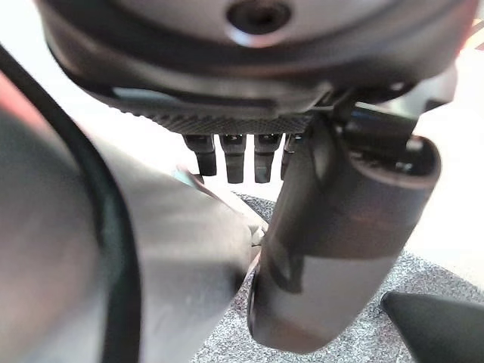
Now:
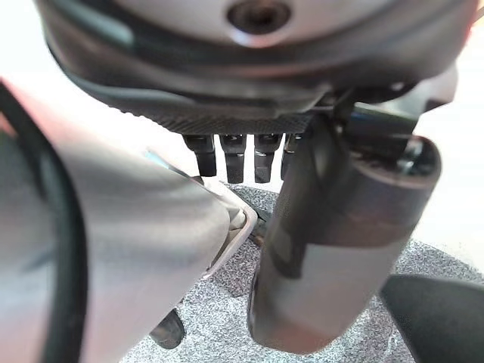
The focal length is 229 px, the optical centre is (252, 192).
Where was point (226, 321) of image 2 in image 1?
[231, 334]
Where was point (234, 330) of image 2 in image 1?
[239, 344]
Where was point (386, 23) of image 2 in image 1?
on the gripper
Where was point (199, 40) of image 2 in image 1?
on the gripper
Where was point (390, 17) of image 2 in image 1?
on the gripper
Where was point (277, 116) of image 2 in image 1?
on the gripper
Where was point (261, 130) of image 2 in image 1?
on the gripper
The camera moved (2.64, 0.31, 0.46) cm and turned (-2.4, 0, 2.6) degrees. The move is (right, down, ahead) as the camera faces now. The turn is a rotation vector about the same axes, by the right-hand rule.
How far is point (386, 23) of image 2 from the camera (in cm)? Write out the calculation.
Same point in image 1: it moves with the camera, so can't triangulate
Depth: about 4.0 cm
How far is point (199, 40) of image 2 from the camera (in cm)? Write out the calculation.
Same point in image 1: it moves with the camera, so can't triangulate
Depth: about 4.4 cm
